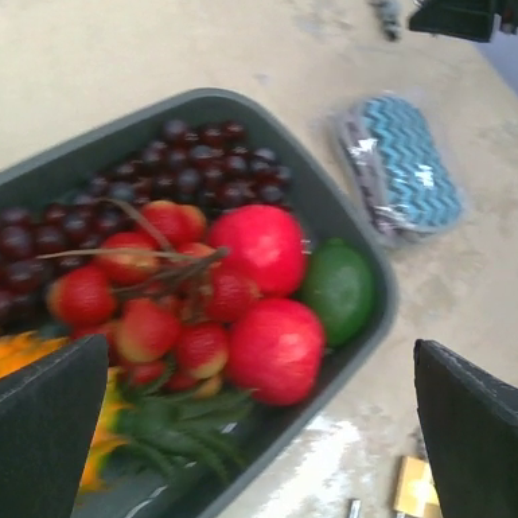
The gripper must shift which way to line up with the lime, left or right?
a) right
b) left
a
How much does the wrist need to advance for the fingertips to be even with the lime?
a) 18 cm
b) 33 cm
a
